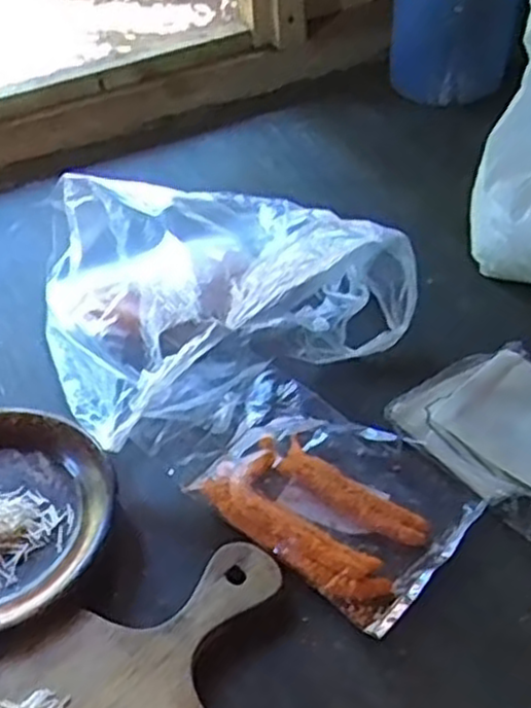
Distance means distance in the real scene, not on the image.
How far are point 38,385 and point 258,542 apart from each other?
9.47 inches

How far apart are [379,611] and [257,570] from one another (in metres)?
0.082

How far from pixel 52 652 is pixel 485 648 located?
0.864 ft

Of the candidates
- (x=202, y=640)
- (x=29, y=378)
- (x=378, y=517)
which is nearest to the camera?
(x=202, y=640)

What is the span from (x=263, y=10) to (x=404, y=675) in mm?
781

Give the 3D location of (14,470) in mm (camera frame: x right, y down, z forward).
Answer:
(-185, 87, 554)

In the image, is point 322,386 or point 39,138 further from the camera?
point 39,138

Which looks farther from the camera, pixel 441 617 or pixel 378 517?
pixel 378 517

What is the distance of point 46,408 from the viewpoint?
1.991ft

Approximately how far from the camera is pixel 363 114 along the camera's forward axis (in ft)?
2.996

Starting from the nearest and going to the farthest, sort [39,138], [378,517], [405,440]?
[378,517], [405,440], [39,138]

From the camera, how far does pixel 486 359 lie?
0.613 meters

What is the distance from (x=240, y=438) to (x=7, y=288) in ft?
1.004

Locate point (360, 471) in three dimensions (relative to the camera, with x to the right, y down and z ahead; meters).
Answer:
(0.069, 0.087, 0.556)

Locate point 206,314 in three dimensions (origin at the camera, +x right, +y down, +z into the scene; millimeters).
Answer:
(-44, -27, 570)

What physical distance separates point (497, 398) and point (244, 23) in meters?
0.604

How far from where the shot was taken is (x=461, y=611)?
47.2 cm

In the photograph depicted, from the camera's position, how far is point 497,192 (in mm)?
714

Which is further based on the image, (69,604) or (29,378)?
(29,378)

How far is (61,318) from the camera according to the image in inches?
26.01

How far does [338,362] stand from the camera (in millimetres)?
637

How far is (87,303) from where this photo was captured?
0.651 metres

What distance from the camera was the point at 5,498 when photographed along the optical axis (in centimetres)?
53.6
